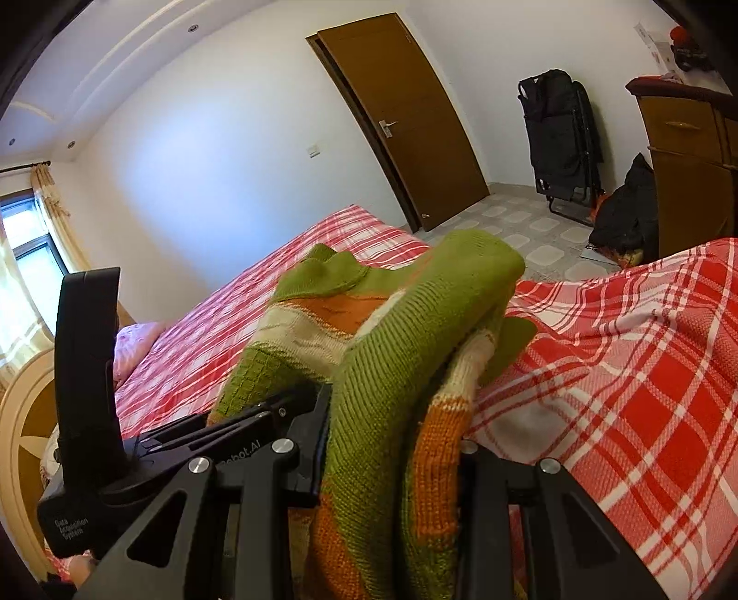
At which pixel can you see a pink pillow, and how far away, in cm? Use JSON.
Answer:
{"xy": [134, 342], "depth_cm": 121.7}

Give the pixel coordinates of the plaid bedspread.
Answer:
[623, 369]

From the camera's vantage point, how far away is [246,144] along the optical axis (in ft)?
5.800

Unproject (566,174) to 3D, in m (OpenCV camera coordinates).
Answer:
(1.099, -0.812, 1.176)

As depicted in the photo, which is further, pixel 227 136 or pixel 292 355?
pixel 227 136

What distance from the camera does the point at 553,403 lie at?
156 mm

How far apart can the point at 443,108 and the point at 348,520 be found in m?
2.670

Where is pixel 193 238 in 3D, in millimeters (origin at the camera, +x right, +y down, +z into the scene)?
(-1488, -659, 1957)

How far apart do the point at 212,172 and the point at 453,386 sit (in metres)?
2.448

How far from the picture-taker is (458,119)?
196.6 cm

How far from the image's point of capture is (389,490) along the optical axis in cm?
6.9

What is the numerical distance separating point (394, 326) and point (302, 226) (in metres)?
2.284

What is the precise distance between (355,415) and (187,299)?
2.635 meters

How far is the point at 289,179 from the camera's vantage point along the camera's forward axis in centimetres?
198.6

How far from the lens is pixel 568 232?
1310 mm

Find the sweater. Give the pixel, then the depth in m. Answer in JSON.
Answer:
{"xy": [392, 351], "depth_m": 0.083}

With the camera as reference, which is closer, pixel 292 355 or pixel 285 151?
pixel 292 355

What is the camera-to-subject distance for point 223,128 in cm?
165.1

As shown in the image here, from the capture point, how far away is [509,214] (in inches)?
72.24

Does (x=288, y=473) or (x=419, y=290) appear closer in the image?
(x=288, y=473)
